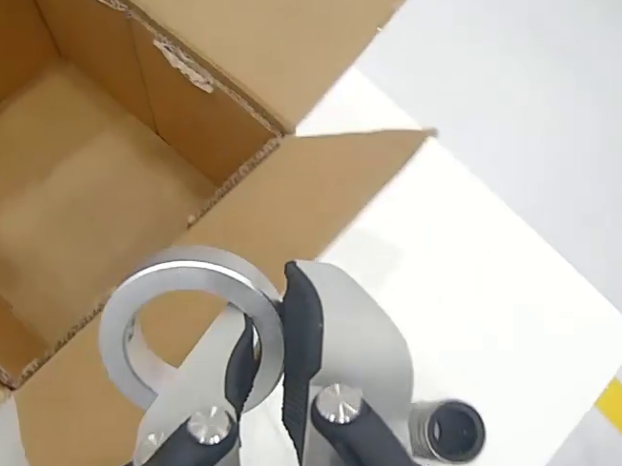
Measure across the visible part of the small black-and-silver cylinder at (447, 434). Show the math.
Physical span ≈ 4.7 cm
Endpoints: (447, 400), (447, 462)
Span in the image = 462 - 400 = 62 px
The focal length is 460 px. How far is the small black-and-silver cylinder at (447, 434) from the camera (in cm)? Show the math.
Depth = focal length · physical span / span in the image = 460 · 4.7 / 62 = 34.9 cm
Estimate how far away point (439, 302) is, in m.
0.450
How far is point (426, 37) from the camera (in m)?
1.349
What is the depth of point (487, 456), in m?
0.416
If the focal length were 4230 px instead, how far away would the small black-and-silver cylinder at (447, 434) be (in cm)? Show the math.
Depth = focal length · physical span / span in the image = 4230 · 4.7 / 62 = 320.7 cm
